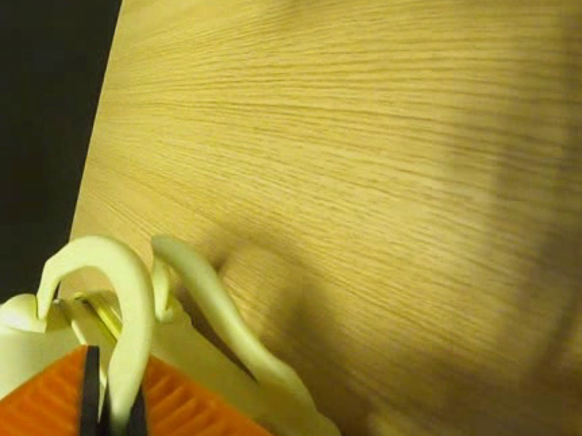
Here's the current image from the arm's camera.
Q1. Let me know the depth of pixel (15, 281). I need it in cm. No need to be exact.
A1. 43 cm

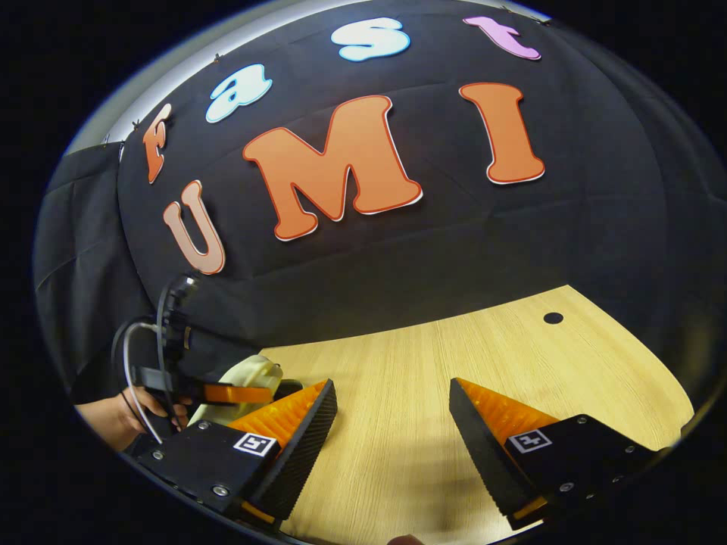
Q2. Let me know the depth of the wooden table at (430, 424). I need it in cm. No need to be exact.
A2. 35 cm

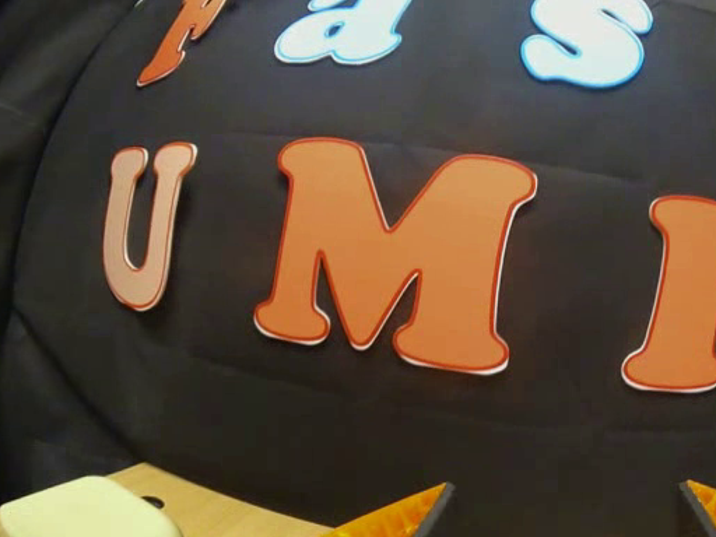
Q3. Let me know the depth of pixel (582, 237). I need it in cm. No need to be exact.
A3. 52 cm

